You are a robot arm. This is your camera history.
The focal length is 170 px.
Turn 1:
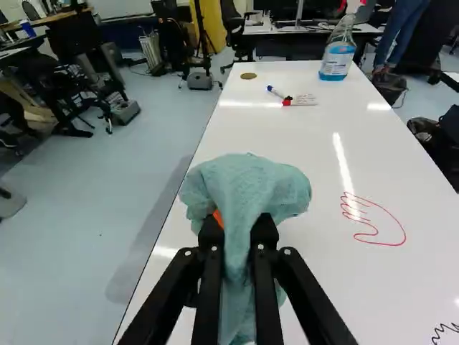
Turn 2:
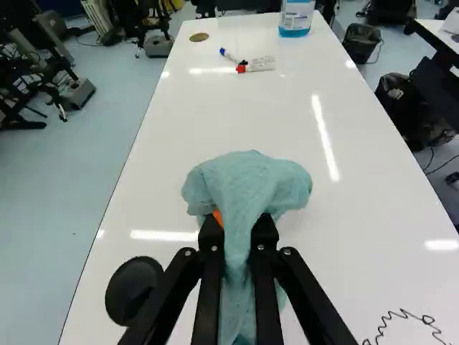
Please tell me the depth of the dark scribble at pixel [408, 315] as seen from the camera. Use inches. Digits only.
8.3
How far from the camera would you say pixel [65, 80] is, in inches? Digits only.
69.9
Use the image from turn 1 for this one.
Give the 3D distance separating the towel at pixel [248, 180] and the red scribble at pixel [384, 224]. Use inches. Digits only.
12.5
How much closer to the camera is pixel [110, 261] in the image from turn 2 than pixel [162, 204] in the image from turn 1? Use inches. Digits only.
39.6
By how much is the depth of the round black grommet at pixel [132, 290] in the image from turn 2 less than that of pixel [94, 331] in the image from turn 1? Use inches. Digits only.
22.8
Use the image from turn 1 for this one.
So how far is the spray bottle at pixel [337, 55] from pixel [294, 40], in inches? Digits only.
46.2
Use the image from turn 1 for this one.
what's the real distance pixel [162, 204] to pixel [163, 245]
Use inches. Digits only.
41.6
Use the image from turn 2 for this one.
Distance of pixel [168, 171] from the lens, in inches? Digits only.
13.9
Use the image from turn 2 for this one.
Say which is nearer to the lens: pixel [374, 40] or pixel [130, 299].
pixel [130, 299]
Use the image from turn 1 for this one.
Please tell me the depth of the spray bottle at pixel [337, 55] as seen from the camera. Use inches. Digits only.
25.2
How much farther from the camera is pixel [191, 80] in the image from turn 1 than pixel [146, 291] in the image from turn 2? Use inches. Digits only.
87.8
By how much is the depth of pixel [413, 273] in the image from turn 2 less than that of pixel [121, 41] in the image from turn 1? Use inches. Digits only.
138.6
